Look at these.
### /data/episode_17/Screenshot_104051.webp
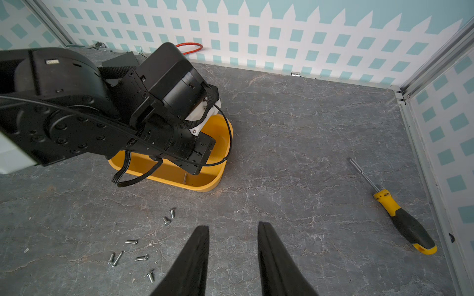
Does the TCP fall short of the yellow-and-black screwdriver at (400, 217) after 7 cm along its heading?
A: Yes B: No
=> A
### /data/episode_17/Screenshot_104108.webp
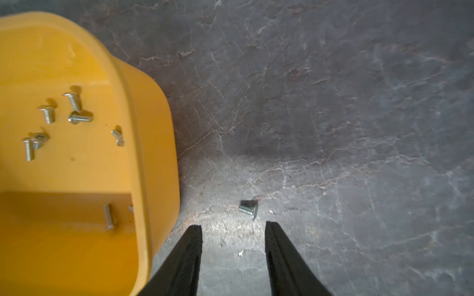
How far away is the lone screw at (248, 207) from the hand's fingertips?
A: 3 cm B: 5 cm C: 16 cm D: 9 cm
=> B
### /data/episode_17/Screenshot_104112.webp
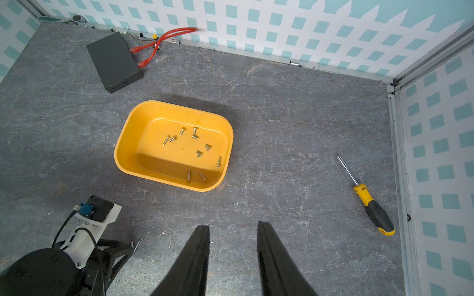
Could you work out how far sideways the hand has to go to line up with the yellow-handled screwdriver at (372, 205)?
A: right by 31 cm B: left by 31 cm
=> A
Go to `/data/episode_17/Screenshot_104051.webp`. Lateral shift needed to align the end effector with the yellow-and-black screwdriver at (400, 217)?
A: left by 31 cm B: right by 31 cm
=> B
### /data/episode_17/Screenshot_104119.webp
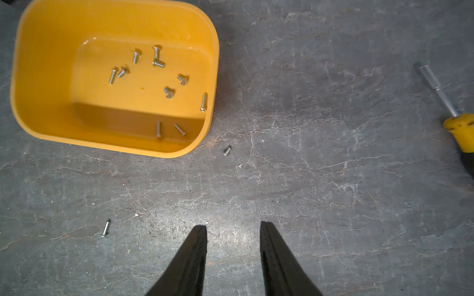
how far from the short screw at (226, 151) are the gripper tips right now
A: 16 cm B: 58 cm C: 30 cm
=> A
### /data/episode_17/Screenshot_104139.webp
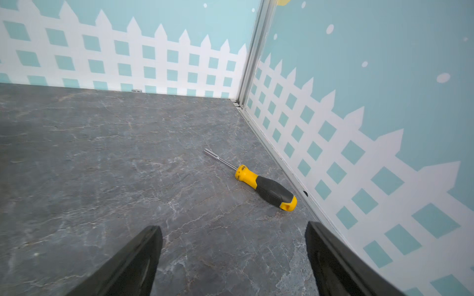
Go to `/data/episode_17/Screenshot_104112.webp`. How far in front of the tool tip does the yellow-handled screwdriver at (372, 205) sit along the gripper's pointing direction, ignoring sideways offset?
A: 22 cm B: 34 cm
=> A
